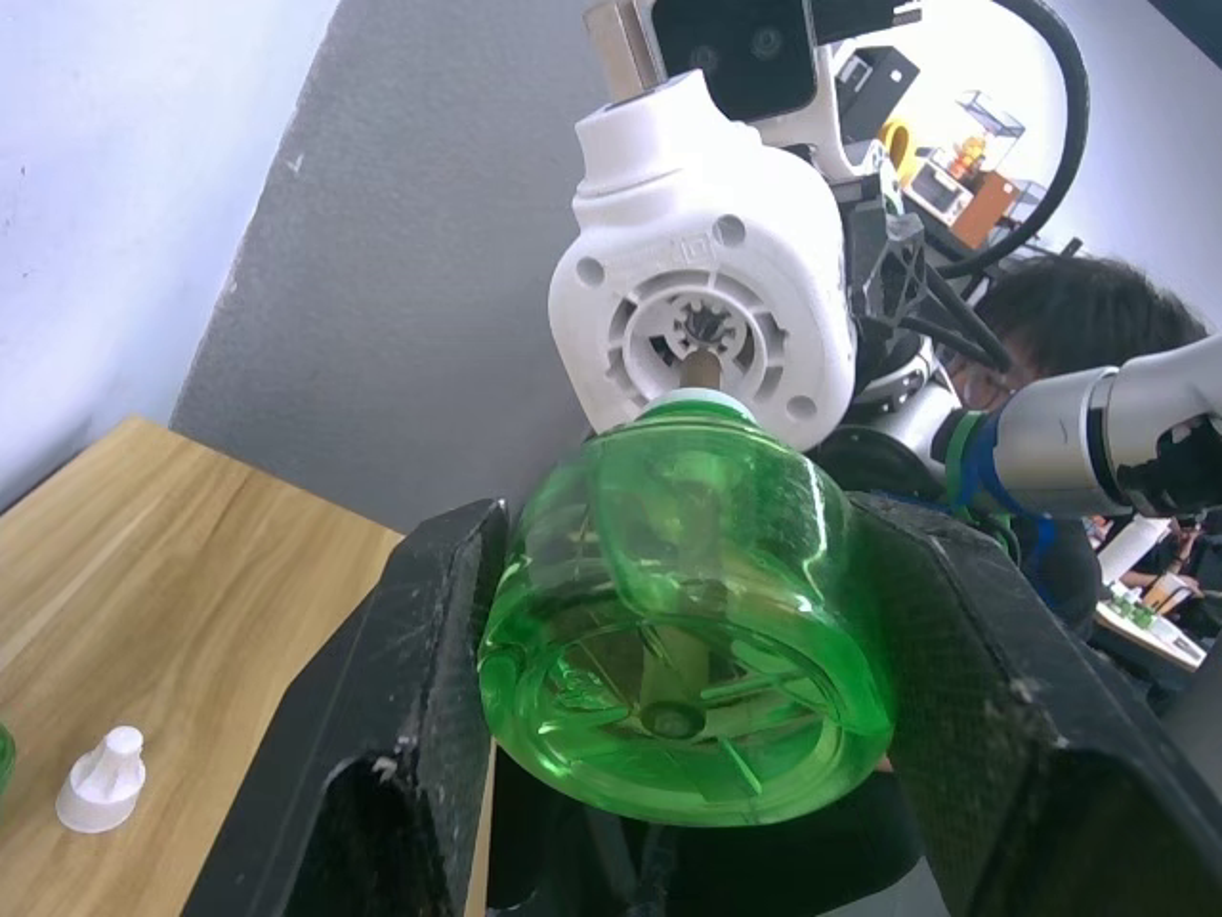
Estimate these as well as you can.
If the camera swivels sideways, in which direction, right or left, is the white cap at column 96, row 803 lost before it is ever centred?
right
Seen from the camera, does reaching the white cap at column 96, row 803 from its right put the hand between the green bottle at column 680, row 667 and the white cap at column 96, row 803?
yes
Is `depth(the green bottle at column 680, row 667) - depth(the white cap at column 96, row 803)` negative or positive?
negative
